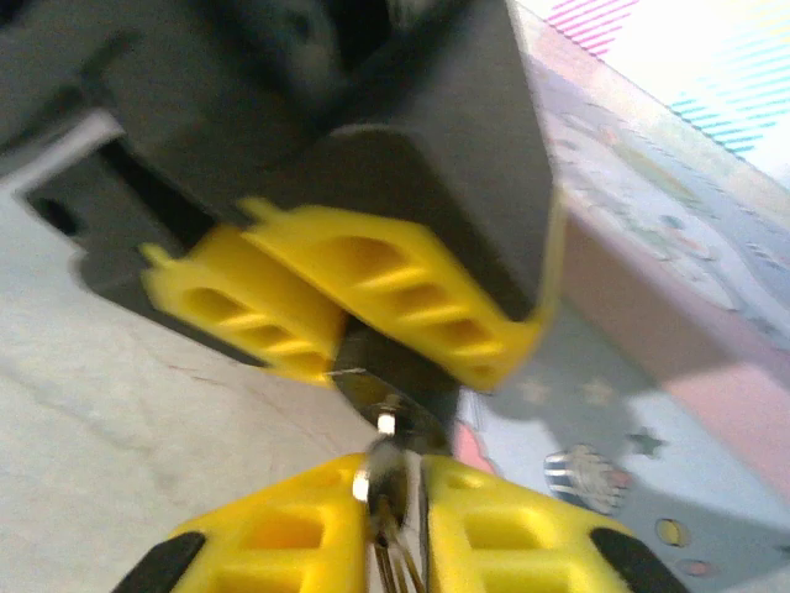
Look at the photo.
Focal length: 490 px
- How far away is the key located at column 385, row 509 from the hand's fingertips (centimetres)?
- about 1.5 cm
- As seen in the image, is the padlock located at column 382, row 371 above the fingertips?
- yes
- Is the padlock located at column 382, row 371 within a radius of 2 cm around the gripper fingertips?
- no
